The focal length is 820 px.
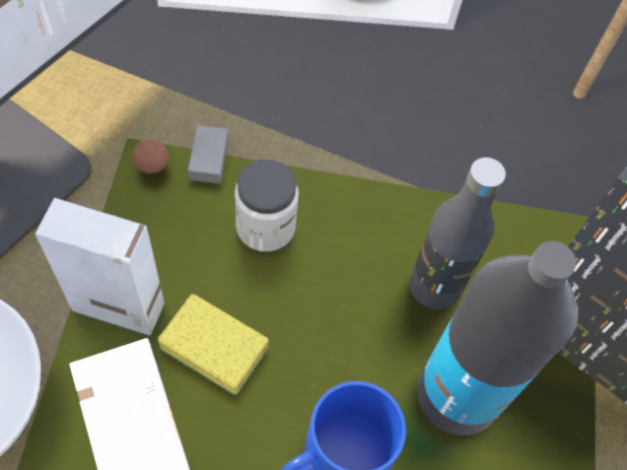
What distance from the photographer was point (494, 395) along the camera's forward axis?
0.73m

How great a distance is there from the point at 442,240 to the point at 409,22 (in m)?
1.23

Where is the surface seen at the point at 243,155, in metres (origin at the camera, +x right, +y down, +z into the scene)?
(-0.085, -0.096, 0.992)

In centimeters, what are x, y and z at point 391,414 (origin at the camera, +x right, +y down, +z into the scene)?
(7.4, 17.0, 77.4)

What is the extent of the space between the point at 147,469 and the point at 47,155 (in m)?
0.55

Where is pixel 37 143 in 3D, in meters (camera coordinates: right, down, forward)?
(-0.327, -0.109, 0.969)

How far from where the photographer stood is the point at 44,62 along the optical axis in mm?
901

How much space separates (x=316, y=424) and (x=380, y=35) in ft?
4.16

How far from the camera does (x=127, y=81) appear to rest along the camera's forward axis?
3.393 feet

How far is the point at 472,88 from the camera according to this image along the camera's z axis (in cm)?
184.1

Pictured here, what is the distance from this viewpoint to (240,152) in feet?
3.26

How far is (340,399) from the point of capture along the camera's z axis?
31.33 inches

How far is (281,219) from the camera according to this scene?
34.18 inches

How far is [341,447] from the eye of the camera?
823 mm

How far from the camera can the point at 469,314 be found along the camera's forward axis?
0.66 m
